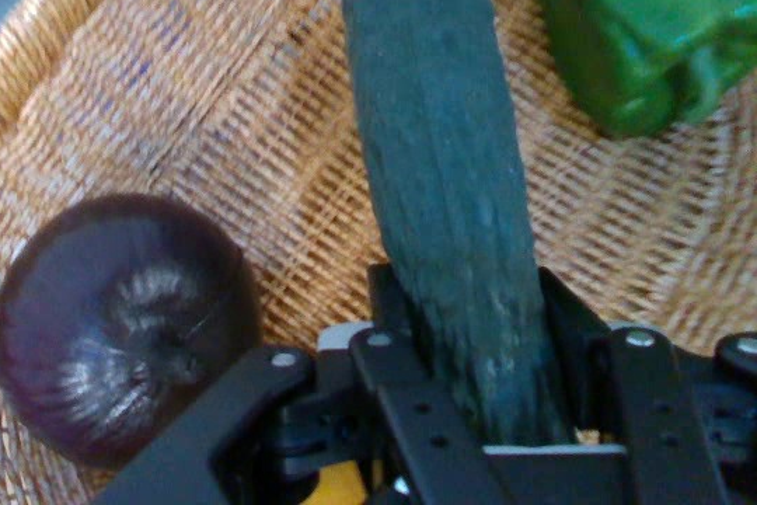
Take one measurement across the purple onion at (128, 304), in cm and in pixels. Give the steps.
Actual size ≈ 7.6 cm
Edge pixels: (14, 411), (214, 225)
Size in the image = √((214 - 14)² + (411 - 225)²) = 273 px
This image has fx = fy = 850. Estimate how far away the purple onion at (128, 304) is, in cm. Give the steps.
Depth = focal length × actual size / size in the image = 850 × 7.6 / 273 = 23.7 cm
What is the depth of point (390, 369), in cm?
12.6
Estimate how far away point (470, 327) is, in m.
0.15
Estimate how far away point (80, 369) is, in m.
0.23
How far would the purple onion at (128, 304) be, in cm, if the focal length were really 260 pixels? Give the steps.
Depth = focal length × actual size / size in the image = 260 × 7.6 / 273 = 7.2 cm
